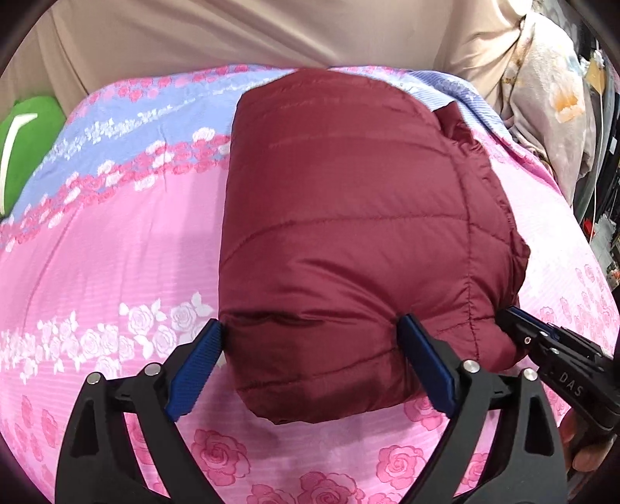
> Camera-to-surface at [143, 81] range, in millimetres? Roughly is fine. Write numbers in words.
three hundred fifty-three millimetres
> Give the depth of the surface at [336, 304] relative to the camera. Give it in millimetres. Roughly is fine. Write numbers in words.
ninety-six millimetres
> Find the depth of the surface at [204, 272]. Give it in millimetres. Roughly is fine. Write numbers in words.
one hundred seventy-eight millimetres
